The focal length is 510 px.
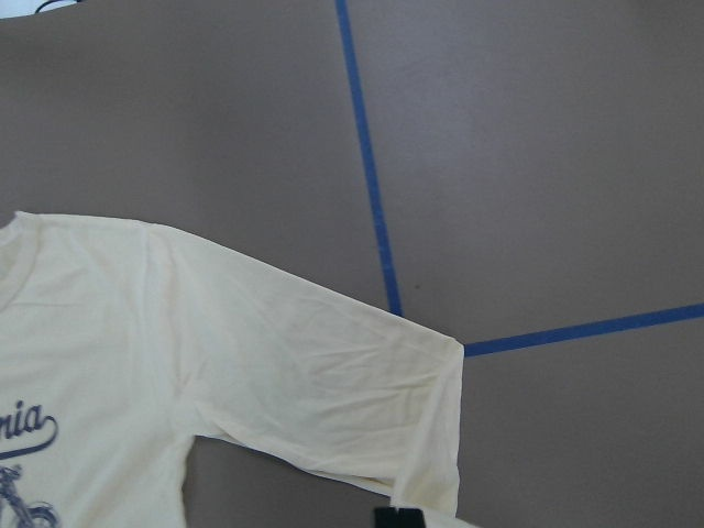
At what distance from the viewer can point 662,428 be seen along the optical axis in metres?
0.340

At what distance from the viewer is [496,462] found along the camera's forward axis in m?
0.351

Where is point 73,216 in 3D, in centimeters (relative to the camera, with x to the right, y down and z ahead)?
(-23.6, -3.9, 42.8)

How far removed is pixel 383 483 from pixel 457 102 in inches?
11.42

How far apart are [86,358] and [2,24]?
0.334m

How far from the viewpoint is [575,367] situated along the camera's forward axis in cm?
35.4

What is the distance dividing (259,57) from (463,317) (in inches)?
10.80

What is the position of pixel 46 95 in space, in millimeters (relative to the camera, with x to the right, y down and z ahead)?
(-277, -151, 458)

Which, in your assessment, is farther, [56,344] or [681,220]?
[56,344]

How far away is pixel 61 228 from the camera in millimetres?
428

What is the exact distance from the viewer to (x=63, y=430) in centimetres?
39.8

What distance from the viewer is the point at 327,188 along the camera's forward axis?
1.320ft

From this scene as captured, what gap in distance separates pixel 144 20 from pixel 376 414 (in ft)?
1.301

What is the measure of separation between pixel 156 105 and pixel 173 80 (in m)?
0.026

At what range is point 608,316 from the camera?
356 millimetres

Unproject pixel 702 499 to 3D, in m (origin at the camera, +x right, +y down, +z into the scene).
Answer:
(0.229, 0.156, 0.329)

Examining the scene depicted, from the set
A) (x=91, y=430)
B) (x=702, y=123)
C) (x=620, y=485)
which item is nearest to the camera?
(x=620, y=485)

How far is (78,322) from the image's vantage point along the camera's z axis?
415mm

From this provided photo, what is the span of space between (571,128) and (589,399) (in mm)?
198

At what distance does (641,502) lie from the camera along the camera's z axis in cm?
33.4

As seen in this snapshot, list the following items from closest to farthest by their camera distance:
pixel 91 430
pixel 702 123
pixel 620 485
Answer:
pixel 620 485 < pixel 702 123 < pixel 91 430

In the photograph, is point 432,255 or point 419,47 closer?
point 432,255

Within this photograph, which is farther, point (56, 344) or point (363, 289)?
point (56, 344)
